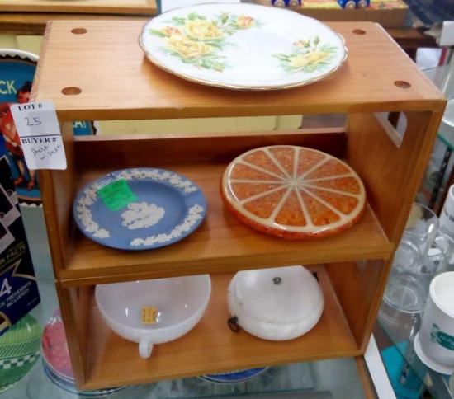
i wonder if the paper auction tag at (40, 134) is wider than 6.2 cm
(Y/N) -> N.
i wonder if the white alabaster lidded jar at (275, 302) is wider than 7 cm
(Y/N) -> Y.
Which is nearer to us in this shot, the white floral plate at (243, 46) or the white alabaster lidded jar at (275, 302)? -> The white floral plate.
